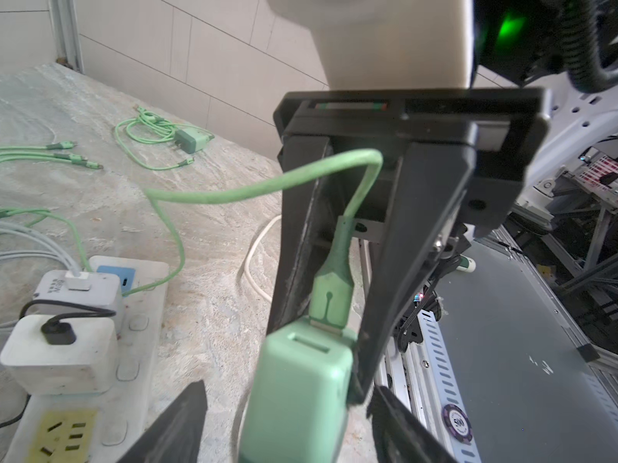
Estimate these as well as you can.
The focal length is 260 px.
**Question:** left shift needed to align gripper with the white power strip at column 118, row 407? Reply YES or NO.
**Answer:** YES.

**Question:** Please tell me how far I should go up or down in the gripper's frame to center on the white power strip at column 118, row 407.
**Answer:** A correction of 4 inches down.

